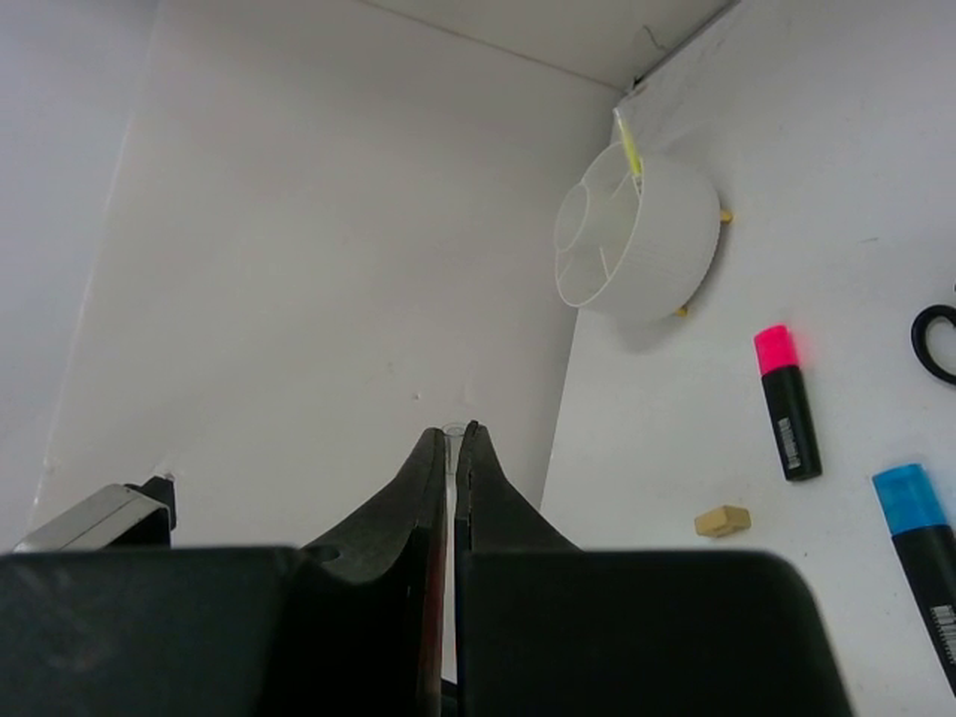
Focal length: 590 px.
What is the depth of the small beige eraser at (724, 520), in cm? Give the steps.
True size ≈ 3.7 cm
Edge pixels: (696, 530), (748, 513)
Apparent size = √((748 − 696)² + (530 − 513)²) = 55 px
Depth = focal length × true size / apparent size = 590 × 3.7 / 55 = 39.7 cm
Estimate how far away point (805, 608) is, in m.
0.032
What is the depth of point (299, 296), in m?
0.681
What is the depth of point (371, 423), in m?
0.699
